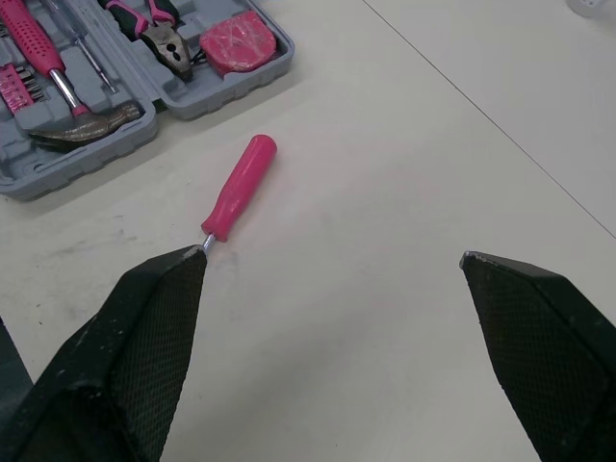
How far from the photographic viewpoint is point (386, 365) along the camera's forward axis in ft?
0.78

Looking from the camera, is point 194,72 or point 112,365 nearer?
point 112,365

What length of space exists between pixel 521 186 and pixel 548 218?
32mm

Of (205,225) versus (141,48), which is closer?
(205,225)

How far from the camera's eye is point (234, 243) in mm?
265

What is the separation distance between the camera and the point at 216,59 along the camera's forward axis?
30.1cm

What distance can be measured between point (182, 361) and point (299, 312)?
0.561 ft

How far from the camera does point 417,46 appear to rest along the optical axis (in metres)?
0.35

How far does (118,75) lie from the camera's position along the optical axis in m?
0.29

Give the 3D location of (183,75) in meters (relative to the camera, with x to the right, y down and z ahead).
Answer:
(-0.100, -0.125, 0.299)

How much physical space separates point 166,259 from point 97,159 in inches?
8.92

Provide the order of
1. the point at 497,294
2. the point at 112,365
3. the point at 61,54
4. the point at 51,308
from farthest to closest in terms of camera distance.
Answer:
the point at 61,54 → the point at 51,308 → the point at 497,294 → the point at 112,365

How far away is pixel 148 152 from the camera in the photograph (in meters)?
0.29

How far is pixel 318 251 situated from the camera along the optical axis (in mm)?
267

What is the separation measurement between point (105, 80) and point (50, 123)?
0.174 feet

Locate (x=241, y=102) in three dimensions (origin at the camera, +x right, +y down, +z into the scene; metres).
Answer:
(-0.056, -0.108, 0.311)

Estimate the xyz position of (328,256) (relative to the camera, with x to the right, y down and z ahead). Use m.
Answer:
(0.014, 0.016, 0.266)

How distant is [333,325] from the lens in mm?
247

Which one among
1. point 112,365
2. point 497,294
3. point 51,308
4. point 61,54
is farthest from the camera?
point 61,54

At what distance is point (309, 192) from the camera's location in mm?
284

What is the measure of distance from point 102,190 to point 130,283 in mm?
237

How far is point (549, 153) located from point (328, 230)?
0.21m

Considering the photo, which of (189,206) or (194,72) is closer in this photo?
(189,206)
